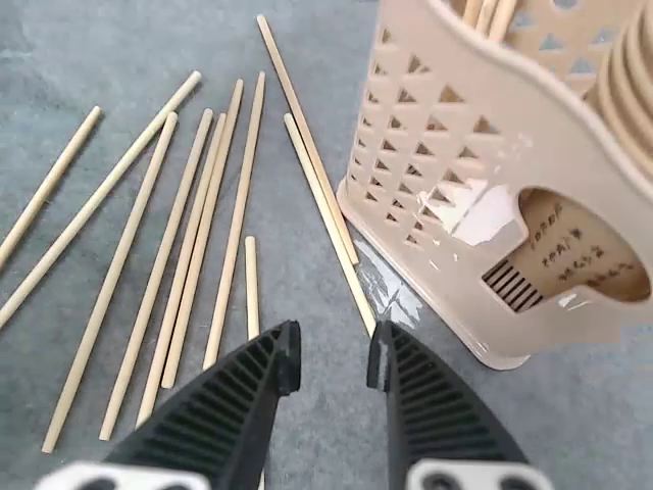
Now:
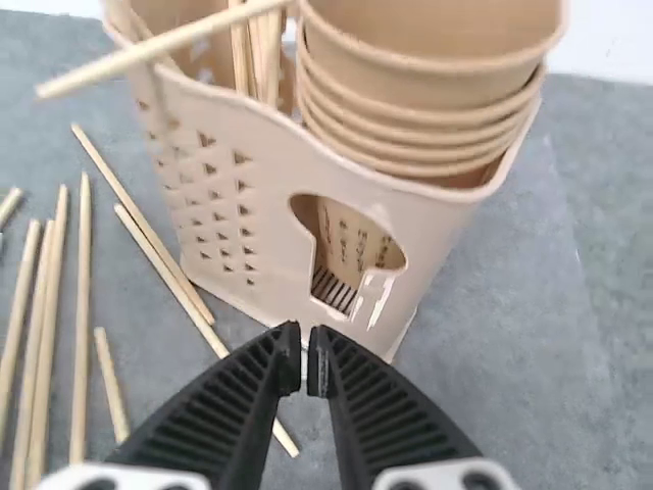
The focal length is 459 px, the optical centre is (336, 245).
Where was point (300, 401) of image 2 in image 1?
hidden
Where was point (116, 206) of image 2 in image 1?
[286, 115]
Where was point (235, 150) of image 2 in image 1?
[483, 118]
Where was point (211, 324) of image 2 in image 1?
[354, 264]
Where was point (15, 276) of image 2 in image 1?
[182, 162]
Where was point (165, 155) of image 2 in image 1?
[384, 93]
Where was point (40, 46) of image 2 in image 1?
out of view
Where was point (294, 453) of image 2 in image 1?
hidden
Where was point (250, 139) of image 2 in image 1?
[519, 115]
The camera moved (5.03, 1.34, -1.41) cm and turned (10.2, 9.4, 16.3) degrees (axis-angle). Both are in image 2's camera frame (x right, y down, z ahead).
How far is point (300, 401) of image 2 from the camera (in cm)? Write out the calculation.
Same point in image 1: hidden, so can't triangulate
Depth ≈ 25.1 cm
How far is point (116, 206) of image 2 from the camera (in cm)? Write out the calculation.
Same point in image 1: (286, 115)
Lens distortion: small
Without the rotation = (286, 115) rotated by (-10.2, -9.4, -16.3) degrees = (188, 226)
Shift in x = 188 − 116 = 72 px
Pixels from centre = 188 − 336 = -148 px
Depth = (focal length × move right − pixels from centre × move ahead) / shift = (459 × 5.03 − (-148) × (-1.41)) / 72 = (2308.77 − 208.68) / 72 = 2100.09 / 72 = 29.2 cm
